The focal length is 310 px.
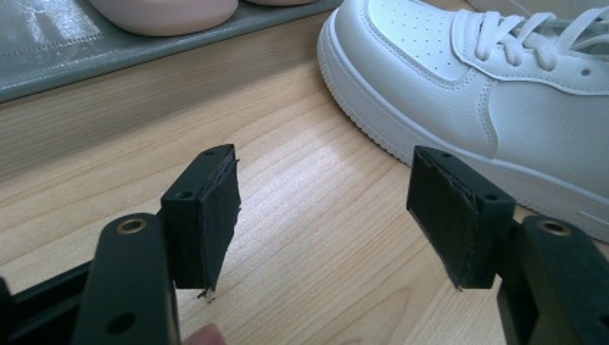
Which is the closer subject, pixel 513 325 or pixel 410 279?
pixel 513 325

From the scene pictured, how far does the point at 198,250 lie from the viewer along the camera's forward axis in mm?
77

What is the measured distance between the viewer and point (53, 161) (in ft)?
0.489

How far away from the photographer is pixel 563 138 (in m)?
0.177

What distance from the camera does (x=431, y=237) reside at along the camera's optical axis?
9.7 centimetres

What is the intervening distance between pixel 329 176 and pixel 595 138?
14.9 centimetres

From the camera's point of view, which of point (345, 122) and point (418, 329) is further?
point (345, 122)

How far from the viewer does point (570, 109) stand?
6.76 inches

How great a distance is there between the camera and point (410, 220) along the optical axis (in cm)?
18.8

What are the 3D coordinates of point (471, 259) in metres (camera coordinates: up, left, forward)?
(-0.022, -0.042, 0.079)

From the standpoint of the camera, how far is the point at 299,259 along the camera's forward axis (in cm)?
15.8

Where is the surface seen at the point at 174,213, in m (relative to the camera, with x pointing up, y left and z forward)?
(-0.010, 0.031, 0.074)

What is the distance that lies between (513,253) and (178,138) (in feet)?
0.527

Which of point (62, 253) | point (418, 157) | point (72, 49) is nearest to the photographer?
point (418, 157)

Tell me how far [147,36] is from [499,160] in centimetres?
22.9

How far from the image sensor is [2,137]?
0.148 m

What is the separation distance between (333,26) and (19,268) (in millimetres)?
208

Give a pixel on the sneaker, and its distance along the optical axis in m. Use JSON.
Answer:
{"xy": [504, 94], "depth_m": 0.175}
